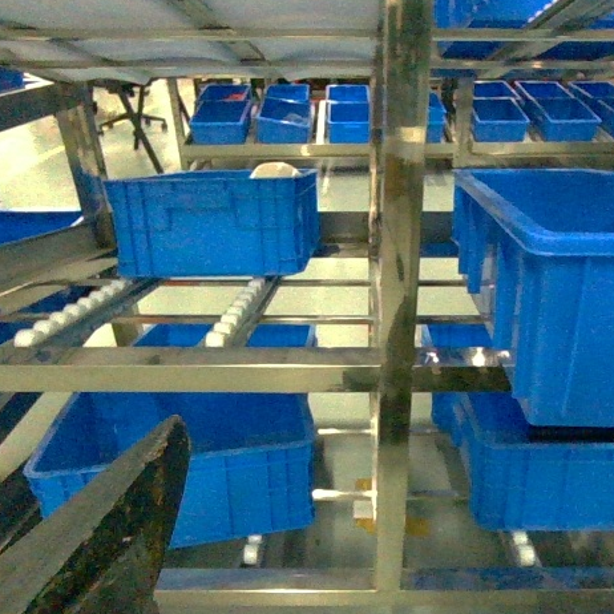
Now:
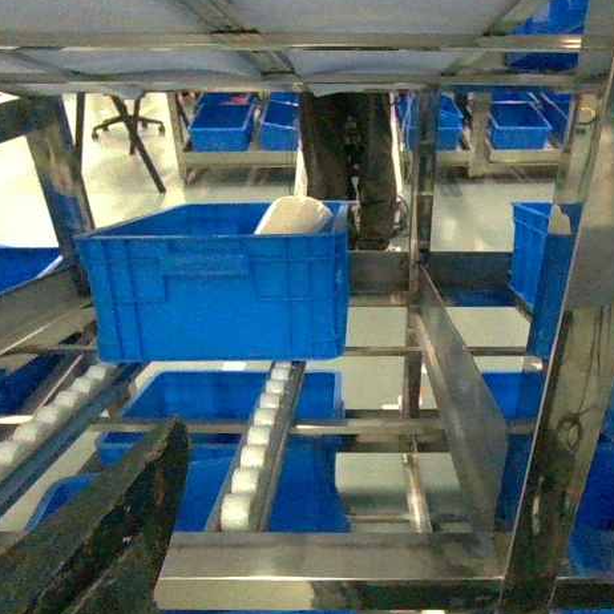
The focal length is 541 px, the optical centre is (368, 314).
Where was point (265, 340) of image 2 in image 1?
[243, 259]
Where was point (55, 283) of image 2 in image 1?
[79, 234]
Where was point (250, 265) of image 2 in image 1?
[231, 200]
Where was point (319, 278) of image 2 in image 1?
[283, 210]
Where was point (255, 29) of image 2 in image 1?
[229, 26]
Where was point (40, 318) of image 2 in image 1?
[68, 259]
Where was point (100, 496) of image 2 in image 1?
on the gripper
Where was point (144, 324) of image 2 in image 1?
[153, 248]
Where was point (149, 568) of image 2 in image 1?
on the gripper
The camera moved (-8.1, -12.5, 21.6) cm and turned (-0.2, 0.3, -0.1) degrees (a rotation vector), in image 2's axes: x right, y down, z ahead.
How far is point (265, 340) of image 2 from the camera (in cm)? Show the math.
In image 1: (243, 259)
Lens distortion: small
Corrected for the turn = (243, 259) rotated by (0.2, -0.3, 0.1) degrees = (240, 257)
Disparity in y = 257 - 340 = -83 px
Pixels from centre = 257 - 314 = -57 px
Depth = (focal length * move down - pixels from centre * move ahead) / disparity = (541 * (-12.5) - (-57) * 21.6) / (-83) = (-6762.5 - (-1231.2)) / (-83) = -5531.3 / (-83) = 66.6 cm
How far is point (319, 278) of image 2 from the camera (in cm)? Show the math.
In image 1: (283, 210)
Lens distortion: small
Corrected for the turn = (283, 210) rotated by (0.2, -0.3, 0.1) degrees = (280, 208)
Disparity in y = 208 - 278 = -70 px
Pixels from centre = 208 - 314 = -106 px
Depth = (focal length * move down - pixels from centre * move ahead) / disparity = (541 * (-12.5) - (-106) * 21.6) / (-70) = (-6762.5 - (-2289.6)) / (-70) = -4472.9 / (-70) = 63.9 cm
